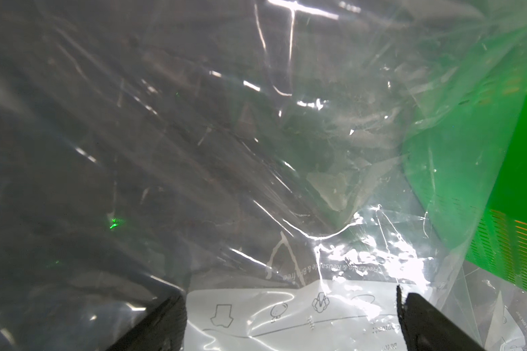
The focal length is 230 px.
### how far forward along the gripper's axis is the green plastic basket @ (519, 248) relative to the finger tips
6.5 centimetres

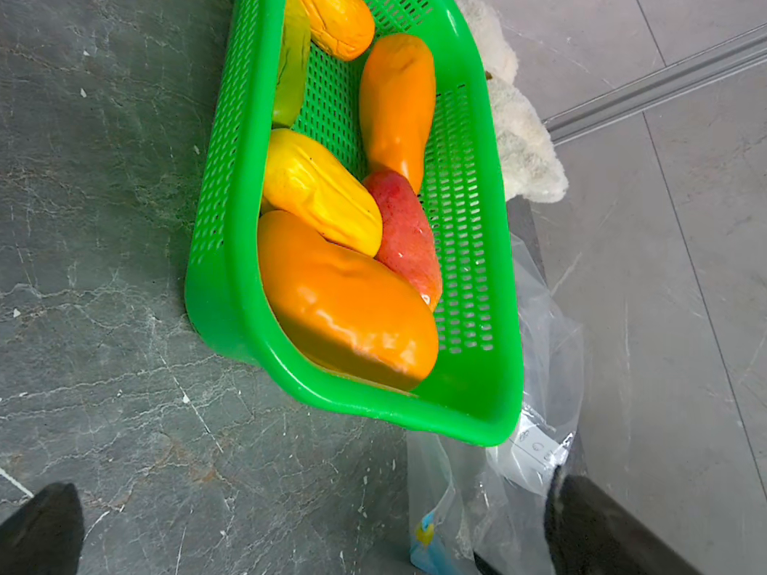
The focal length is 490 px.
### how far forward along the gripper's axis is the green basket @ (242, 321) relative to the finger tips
9.7 centimetres

